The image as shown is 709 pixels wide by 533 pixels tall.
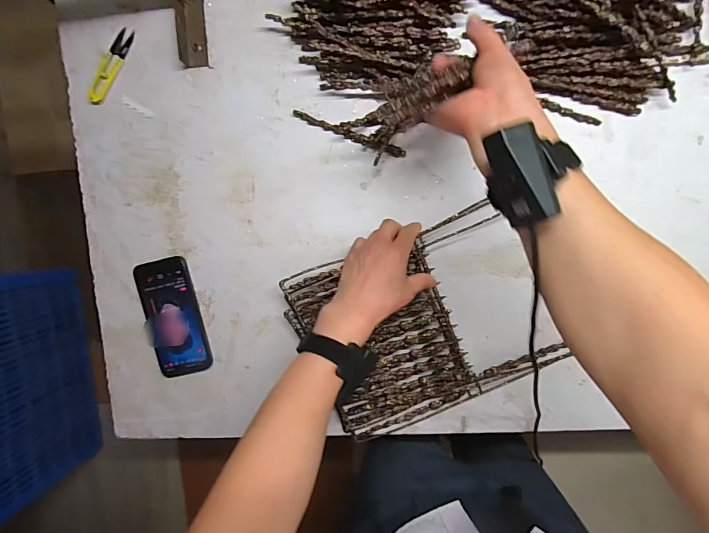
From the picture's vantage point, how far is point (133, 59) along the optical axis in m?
0.54

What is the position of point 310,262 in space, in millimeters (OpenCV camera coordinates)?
(-61, -6, 550)

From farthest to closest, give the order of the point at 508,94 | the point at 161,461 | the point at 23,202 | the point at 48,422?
1. the point at 161,461
2. the point at 23,202
3. the point at 48,422
4. the point at 508,94

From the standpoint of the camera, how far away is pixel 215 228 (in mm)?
555

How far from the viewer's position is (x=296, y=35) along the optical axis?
1.657 ft

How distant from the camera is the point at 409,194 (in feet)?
1.73

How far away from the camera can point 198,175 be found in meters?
0.55

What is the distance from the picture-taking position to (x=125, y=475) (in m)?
1.48

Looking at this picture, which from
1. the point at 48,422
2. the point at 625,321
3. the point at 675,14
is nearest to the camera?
the point at 625,321

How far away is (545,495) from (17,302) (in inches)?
54.78

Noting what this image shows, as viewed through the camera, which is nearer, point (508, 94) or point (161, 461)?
point (508, 94)

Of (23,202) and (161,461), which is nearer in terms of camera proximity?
(23,202)

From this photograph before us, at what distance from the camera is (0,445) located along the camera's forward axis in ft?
3.50

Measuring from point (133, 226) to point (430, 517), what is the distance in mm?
565

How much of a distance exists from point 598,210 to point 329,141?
0.35 m

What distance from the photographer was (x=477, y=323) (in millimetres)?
543

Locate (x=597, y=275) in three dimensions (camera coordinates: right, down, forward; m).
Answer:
(0.162, 0.006, 0.265)

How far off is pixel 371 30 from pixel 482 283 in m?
0.35

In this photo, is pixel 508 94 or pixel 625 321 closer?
pixel 625 321

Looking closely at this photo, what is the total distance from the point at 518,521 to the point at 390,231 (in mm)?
399

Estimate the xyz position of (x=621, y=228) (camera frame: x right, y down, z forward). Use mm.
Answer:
(184, -26, 273)

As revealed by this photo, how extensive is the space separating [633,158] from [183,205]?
59.4 centimetres

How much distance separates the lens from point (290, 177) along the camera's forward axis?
0.55 meters
